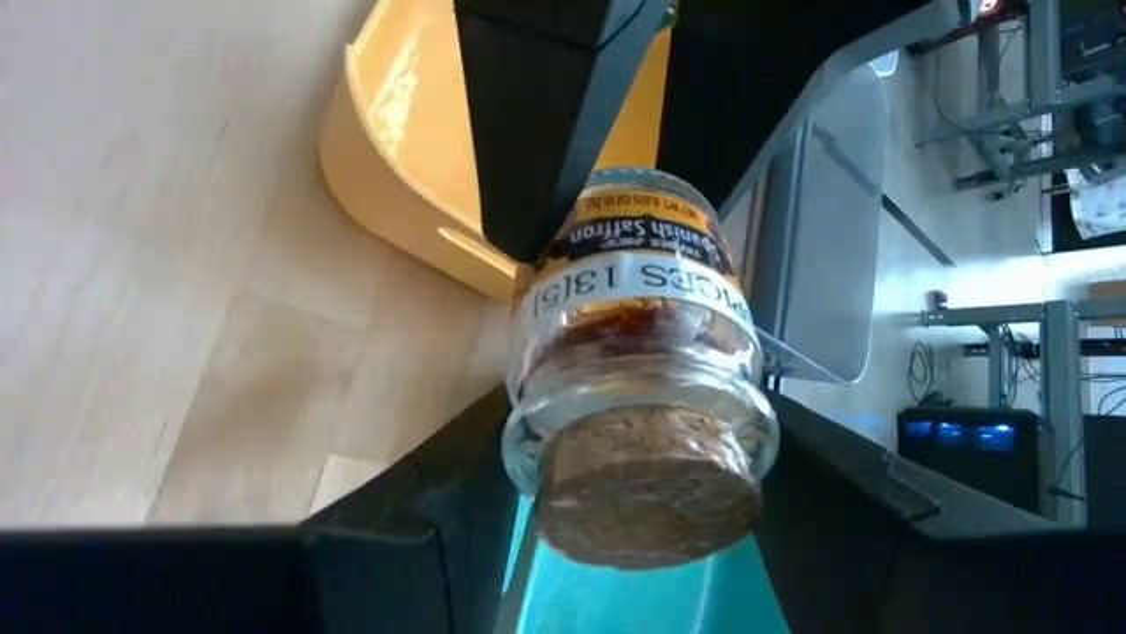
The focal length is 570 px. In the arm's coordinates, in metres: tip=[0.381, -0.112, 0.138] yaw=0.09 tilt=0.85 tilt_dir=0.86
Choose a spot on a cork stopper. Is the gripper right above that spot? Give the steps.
Cork stopper: pixel (643, 485)
Going straight down, the gripper lands at: (346, 418)
Gap right in the picture ~ -0.022 m (measured in the arm's xy plane; from this camera angle, the point appears right of the landing spot)
Gap up in the picture ~ -0.009 m
Picture right, in the arm's axes = (cos(yaw), sin(yaw)) = (cos(0.09), sin(0.09)) = (0.996, 0.090)
Picture up, in the arm's axes = (-sin(yaw), cos(yaw)) = (-0.090, 0.996)
Move = gap right * picture right + gap up * picture up = -0.022 * (0.996, 0.090) + (-0.009) * (-0.090, 0.996) = (-0.021, -0.011) m
Goal = tip + move = (0.381, -0.112) + (-0.021, -0.011) = (0.360, -0.123) m
Distance to move = sqrt((-0.021)**2 + (-0.011)**2) = 0.024 m
Lined up (within 0.02 m)? 0.024 >= 0.02, so no
